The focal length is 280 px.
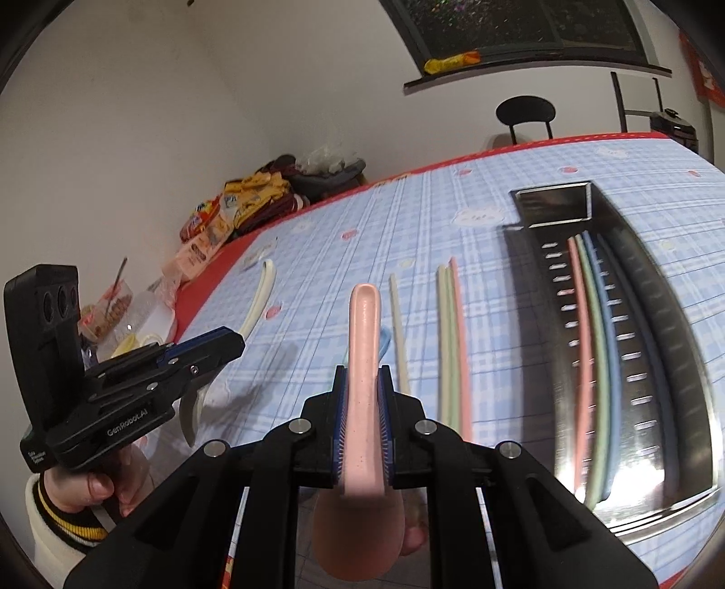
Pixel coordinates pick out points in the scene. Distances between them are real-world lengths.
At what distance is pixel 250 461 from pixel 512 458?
0.248 ft

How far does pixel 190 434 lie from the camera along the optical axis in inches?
5.70

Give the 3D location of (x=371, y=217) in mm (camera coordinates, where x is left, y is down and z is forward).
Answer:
(-18, -133, 429)

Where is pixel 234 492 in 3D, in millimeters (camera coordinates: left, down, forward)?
(36, 55, 60)

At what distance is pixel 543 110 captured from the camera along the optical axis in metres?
0.67

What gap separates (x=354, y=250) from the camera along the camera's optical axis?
36.9cm

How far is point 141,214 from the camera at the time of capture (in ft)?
2.12

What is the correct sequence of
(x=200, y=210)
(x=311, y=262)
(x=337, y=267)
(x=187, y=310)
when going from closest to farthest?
(x=337, y=267), (x=311, y=262), (x=187, y=310), (x=200, y=210)

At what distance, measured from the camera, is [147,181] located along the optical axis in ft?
2.16

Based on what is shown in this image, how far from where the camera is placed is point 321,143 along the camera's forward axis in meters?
1.17

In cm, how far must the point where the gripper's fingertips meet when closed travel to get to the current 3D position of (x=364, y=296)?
4.5

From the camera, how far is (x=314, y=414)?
8.7 centimetres

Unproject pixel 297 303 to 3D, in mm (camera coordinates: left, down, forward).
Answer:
(76, 2, 332)

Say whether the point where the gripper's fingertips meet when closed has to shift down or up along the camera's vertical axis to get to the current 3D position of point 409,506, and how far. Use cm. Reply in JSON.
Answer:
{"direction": "down", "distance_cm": 7.7}

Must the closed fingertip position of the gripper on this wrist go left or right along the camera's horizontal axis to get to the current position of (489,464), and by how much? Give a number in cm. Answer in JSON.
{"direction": "right", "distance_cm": 3.7}

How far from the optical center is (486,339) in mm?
183

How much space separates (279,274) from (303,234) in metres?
0.12

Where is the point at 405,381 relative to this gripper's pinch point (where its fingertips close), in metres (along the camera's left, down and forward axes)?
(-0.030, 0.019, 0.058)

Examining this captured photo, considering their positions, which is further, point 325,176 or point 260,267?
point 325,176

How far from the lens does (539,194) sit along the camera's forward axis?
0.22 metres

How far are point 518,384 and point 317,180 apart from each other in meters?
1.02

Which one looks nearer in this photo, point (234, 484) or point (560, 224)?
point (234, 484)

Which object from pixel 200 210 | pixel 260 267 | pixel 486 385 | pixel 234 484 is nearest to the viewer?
pixel 234 484

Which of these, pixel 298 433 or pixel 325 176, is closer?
pixel 298 433

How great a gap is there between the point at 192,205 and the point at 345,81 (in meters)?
0.83

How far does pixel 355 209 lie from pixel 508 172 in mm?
274

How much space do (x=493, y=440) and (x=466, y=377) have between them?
47 mm
